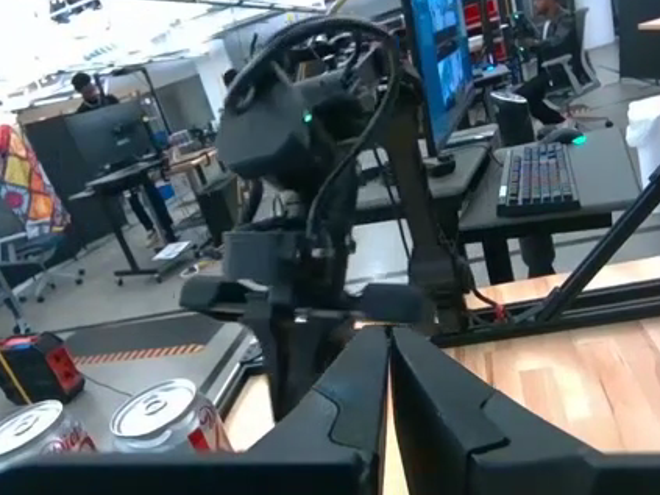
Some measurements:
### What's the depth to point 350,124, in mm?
around 372 mm

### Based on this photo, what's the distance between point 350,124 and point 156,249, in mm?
around 4609 mm

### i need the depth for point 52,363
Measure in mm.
around 2736 mm

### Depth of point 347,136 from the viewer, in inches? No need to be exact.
around 15 in

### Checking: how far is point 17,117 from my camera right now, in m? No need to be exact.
around 4.61 m

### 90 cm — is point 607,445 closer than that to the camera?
yes

